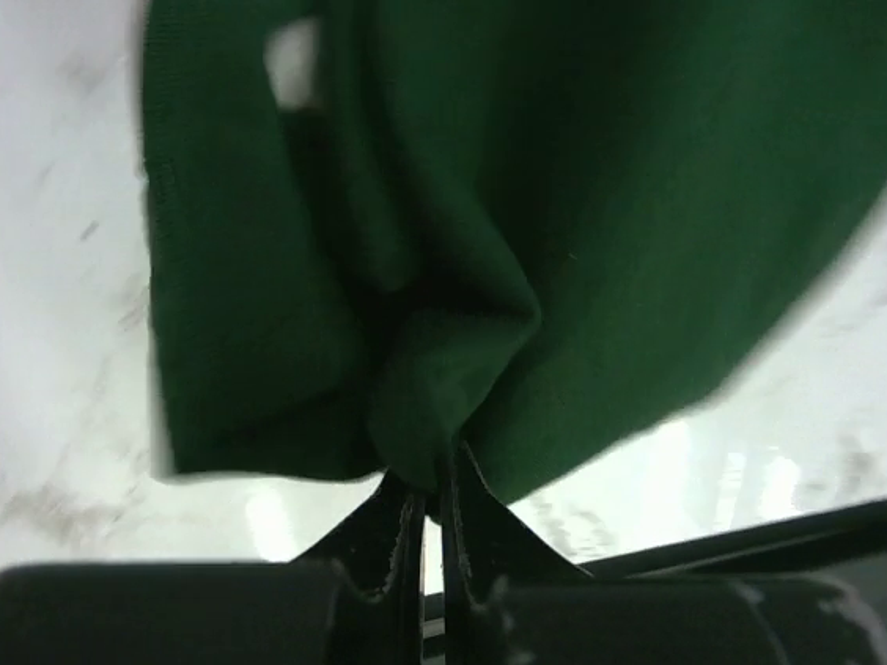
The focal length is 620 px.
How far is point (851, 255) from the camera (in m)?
0.225
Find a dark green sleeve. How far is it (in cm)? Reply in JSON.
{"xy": [546, 211], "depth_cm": 17.6}
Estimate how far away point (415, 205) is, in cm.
16.9
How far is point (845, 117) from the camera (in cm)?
19.2
